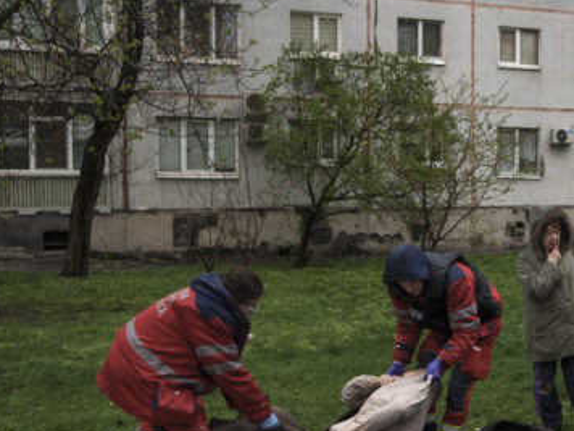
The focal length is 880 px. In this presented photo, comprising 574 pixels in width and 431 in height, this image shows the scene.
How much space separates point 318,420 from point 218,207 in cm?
1470

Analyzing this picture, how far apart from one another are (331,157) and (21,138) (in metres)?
7.15

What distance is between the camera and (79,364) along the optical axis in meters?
9.25

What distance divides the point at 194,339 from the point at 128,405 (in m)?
0.53

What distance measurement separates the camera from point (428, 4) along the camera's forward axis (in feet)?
78.3

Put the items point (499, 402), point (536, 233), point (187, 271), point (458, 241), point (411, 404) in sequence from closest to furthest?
1. point (411, 404)
2. point (536, 233)
3. point (499, 402)
4. point (187, 271)
5. point (458, 241)

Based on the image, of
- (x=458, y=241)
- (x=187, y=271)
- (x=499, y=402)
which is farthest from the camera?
(x=458, y=241)

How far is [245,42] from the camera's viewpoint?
2165 cm

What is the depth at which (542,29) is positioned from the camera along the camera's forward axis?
2527 cm

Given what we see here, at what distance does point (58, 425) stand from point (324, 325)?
17.8 ft

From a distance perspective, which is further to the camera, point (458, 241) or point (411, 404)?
point (458, 241)

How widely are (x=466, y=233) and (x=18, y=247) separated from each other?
1151 centimetres

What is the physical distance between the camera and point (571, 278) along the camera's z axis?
6.06m

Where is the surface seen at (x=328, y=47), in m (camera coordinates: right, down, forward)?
(1.04, -4.25, 22.56)

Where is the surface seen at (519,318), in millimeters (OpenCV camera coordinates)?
(3192, 1415, 11994)

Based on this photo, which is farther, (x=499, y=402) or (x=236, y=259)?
(x=236, y=259)

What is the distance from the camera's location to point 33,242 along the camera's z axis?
20321 mm

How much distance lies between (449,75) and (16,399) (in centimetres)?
1867

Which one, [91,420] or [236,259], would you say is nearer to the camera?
[91,420]

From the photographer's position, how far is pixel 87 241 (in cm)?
1719

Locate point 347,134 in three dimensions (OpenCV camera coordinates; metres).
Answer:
(1.31, -1.74, 19.20)

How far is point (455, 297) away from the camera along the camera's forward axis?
515cm

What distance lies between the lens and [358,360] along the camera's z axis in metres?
9.30
